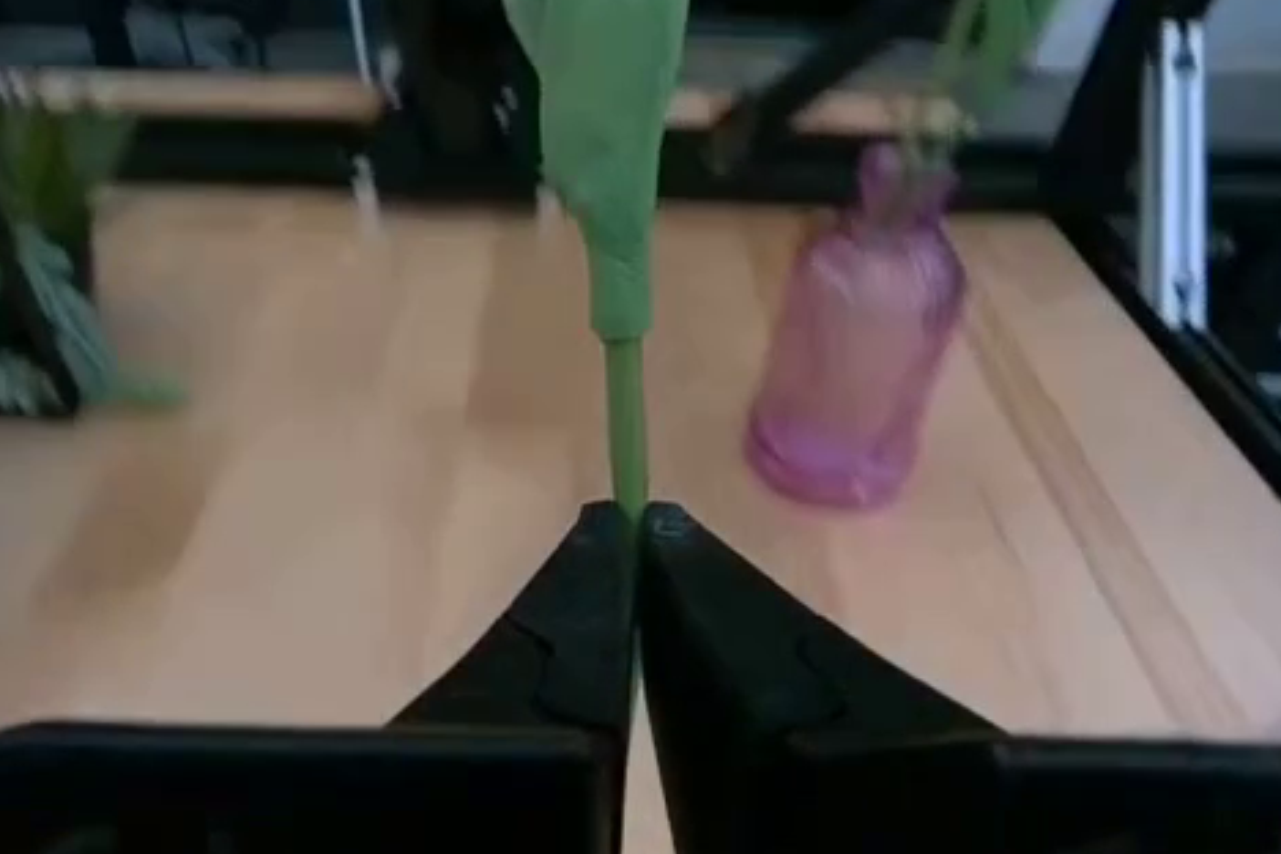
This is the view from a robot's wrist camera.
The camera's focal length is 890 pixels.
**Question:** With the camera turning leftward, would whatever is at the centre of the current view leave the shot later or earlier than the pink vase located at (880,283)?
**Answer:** later

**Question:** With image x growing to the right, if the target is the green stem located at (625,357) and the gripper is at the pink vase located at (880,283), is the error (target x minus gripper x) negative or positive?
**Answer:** negative

